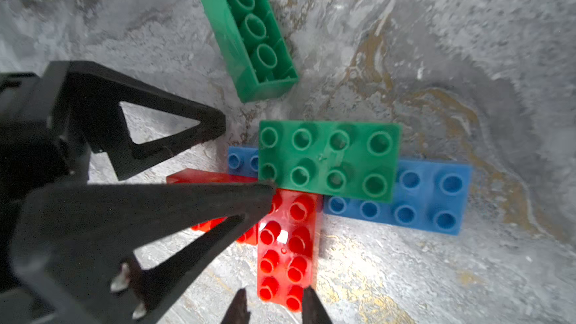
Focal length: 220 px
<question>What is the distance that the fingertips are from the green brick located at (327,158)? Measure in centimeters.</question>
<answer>approx 6.2 cm</answer>
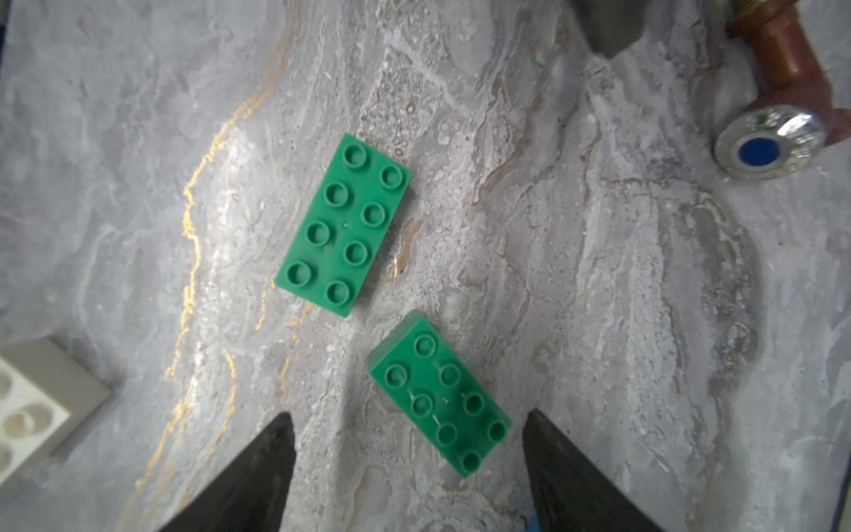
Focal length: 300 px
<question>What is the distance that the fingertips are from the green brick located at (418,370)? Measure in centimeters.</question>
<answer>approx 3.5 cm</answer>
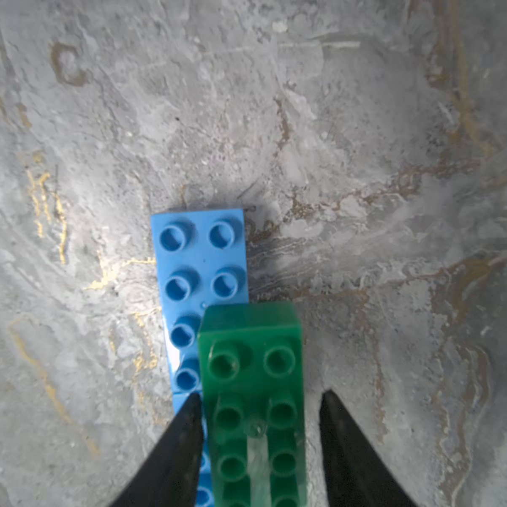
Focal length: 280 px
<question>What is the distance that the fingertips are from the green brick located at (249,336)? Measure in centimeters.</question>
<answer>approx 2.9 cm</answer>
